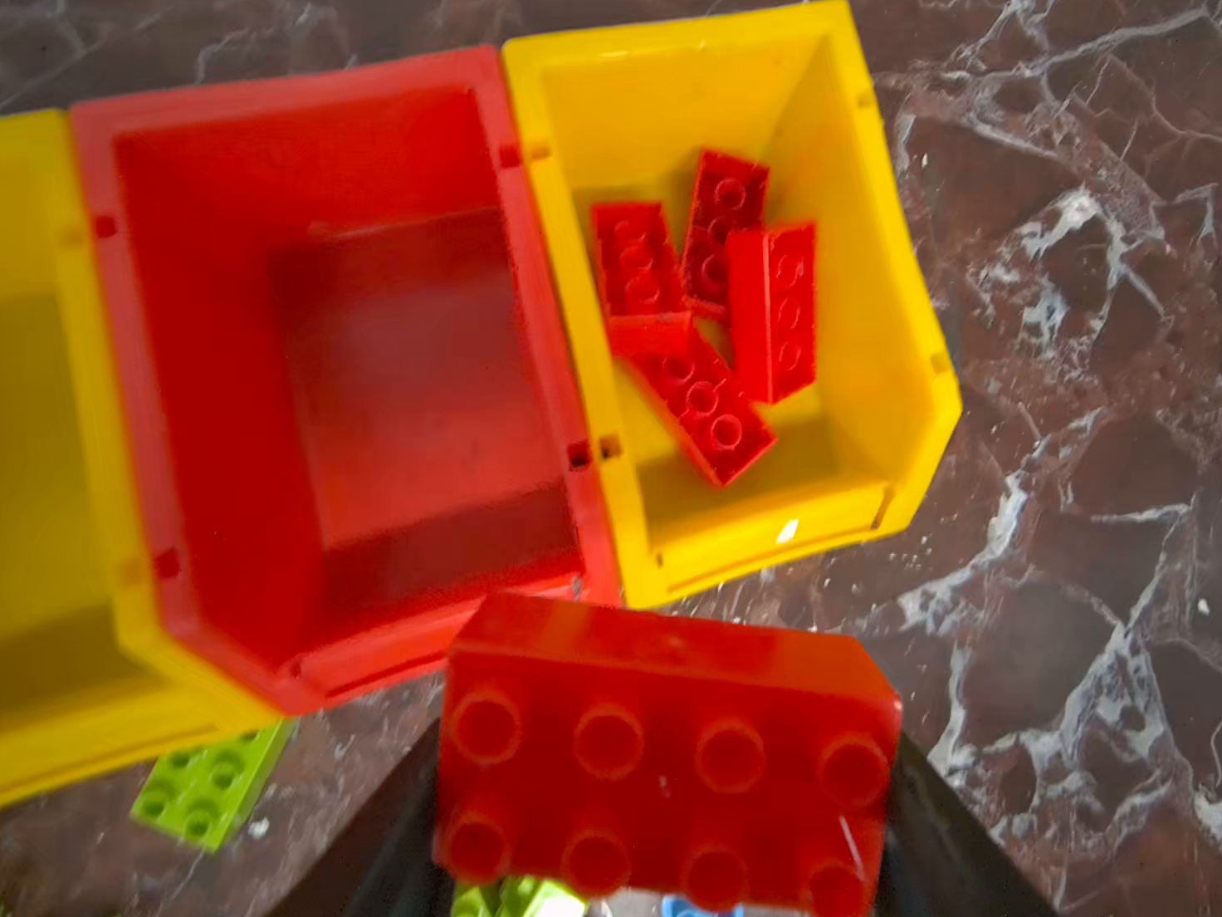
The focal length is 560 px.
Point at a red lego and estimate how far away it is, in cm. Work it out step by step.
Pixel: (662, 754)
Opposite edges: (443, 732), (887, 786)
Apparent size = sqrt((887 - 443)**2 + (786 - 732)**2) = 447 px
Actual size ~ 6.1 cm
Depth = focal length * actual size / apparent size = 560 * 6.1 / 447 = 7.6 cm
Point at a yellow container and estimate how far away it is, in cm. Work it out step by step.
Pixel: (756, 86)
Opposite edges: (567, 326), (911, 247)
Apparent size = sqrt((911 - 567)**2 + (326 - 247)**2) = 353 px
Actual size ~ 11.9 cm
Depth = focal length * actual size / apparent size = 560 * 11.9 / 353 = 18.9 cm
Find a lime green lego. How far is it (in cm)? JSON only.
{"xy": [197, 799], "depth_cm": 19.7}
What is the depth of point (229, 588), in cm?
16.6
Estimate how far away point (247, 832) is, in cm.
21.5
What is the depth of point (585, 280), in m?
0.17
